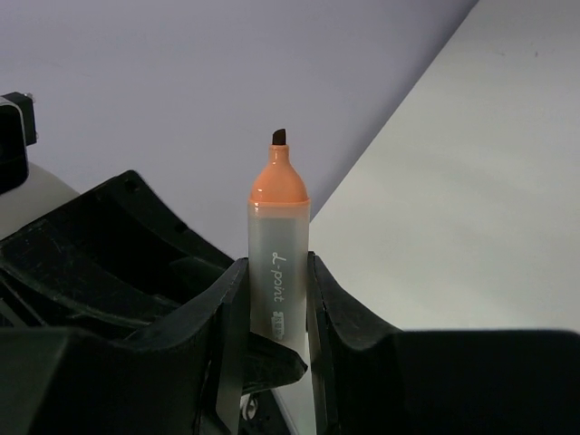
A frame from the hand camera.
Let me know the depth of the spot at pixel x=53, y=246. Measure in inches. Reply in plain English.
5.2 inches, roughly.

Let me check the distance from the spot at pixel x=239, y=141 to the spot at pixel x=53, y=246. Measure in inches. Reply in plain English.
Around 17.5 inches.

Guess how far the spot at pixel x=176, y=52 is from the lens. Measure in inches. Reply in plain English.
Maybe 18.9 inches.

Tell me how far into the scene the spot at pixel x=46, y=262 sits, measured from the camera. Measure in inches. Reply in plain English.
I'd estimate 5.0 inches.

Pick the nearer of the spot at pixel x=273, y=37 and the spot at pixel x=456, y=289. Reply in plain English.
The spot at pixel x=456, y=289 is nearer.

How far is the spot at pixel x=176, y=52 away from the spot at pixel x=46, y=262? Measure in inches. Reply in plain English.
~17.0 inches

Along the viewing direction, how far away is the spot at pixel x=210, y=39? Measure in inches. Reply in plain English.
It's 19.3 inches away.

